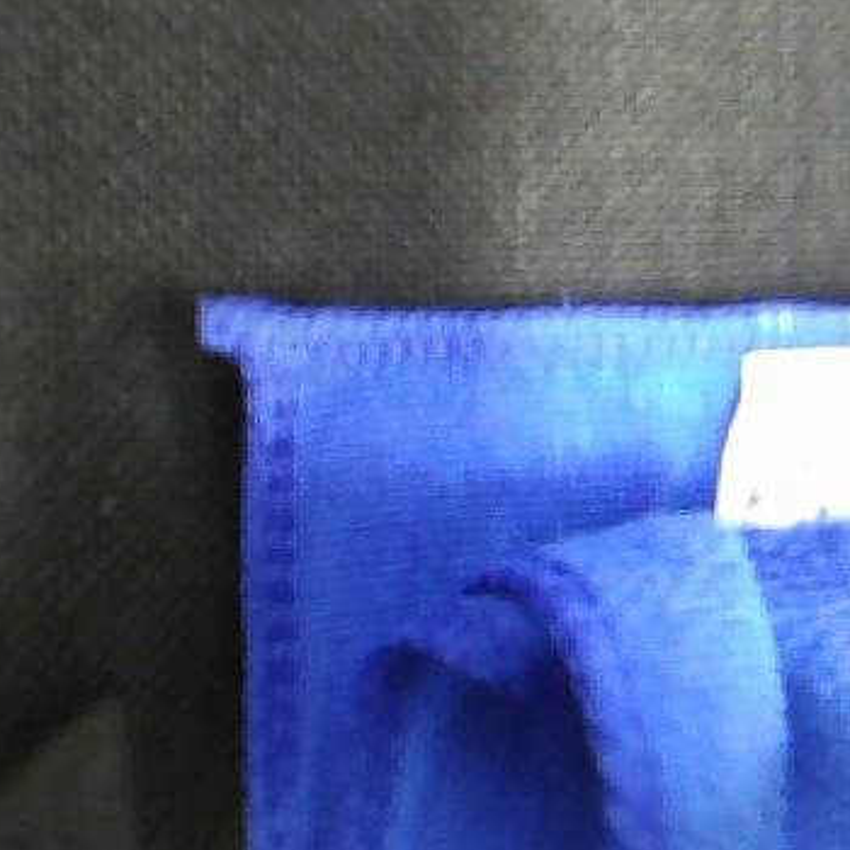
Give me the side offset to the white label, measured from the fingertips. 3.8 centimeters right, roughly.
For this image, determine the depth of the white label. It's 13.7 centimeters away.
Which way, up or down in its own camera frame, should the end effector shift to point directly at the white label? Up, in its own frame.
